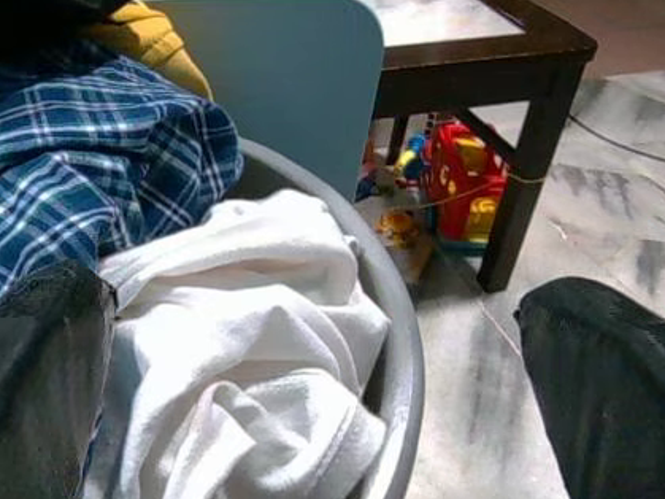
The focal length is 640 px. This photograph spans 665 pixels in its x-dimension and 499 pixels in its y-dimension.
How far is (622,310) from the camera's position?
0.287ft

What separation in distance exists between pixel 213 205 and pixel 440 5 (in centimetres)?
80.5

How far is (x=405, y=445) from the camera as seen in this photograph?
0.635 feet

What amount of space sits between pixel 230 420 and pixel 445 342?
0.87m

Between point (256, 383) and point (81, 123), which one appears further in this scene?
point (81, 123)

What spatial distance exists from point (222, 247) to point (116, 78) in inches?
3.55

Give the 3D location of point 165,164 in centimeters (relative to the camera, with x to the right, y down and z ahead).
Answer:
(-5.9, -3.0, 22.3)

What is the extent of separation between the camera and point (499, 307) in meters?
1.07

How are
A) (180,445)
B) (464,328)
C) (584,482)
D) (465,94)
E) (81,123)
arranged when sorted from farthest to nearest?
(464,328), (465,94), (81,123), (180,445), (584,482)

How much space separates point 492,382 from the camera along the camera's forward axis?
955 mm

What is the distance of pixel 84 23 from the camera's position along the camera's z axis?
0.763 ft

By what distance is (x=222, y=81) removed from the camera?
384 millimetres

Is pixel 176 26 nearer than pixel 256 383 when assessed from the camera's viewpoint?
No

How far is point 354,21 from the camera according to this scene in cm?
39.8

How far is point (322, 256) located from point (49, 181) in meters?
0.09

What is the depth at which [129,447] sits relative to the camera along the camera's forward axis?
14.0cm

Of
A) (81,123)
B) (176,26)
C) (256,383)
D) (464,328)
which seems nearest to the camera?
(256,383)

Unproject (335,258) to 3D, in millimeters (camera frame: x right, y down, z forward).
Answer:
(1, 3, 220)

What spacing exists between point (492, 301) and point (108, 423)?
97.7 cm

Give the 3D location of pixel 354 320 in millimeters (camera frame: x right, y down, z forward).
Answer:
(7, 24, 219)

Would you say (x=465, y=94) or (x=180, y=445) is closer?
(x=180, y=445)

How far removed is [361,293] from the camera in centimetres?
23.3

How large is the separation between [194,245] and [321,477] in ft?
0.24
